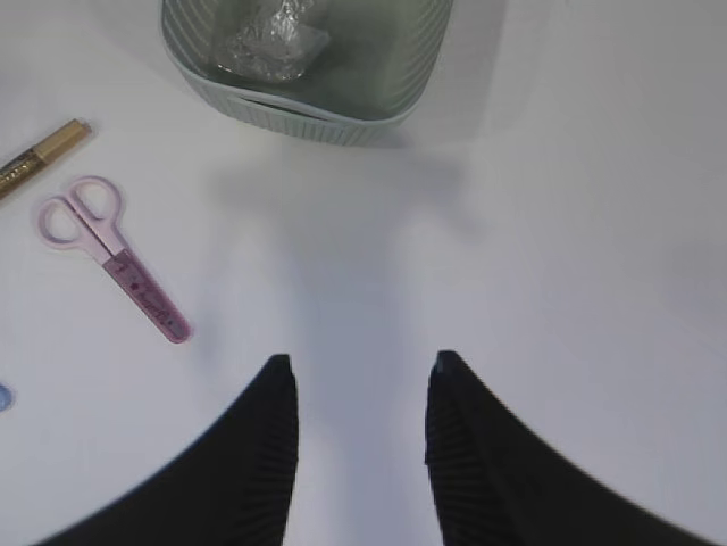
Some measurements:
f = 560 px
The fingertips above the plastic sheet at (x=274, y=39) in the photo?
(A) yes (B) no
B
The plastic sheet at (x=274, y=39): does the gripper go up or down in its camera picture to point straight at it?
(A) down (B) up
B
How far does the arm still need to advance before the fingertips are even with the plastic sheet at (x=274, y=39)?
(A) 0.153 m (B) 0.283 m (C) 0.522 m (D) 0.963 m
B
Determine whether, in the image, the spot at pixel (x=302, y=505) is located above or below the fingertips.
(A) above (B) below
B
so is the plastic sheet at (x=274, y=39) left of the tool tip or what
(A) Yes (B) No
A
